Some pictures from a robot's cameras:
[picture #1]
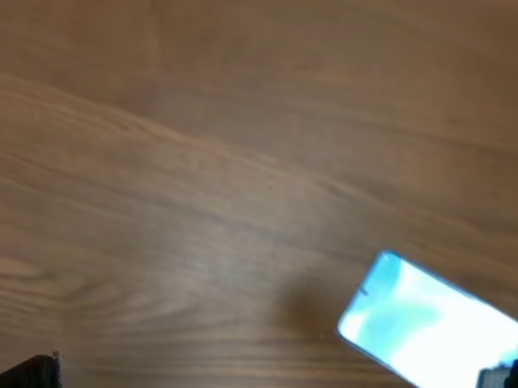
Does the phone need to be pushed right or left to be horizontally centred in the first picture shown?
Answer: Left
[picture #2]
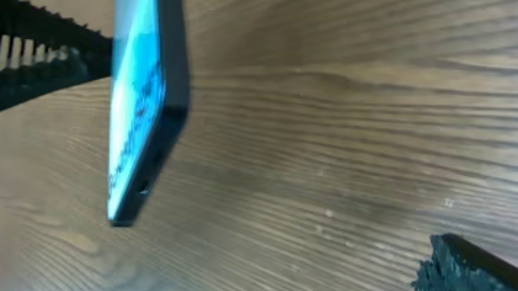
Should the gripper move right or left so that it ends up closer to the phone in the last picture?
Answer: Left
